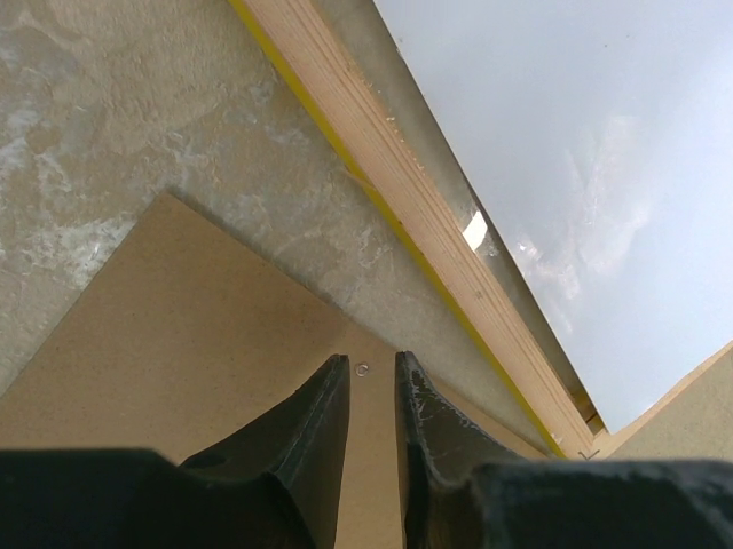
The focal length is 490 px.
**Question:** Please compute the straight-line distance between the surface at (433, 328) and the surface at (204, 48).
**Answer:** It comes to 0.120 m.

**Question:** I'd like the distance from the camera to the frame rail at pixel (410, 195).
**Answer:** Somewhere near 0.153 m.

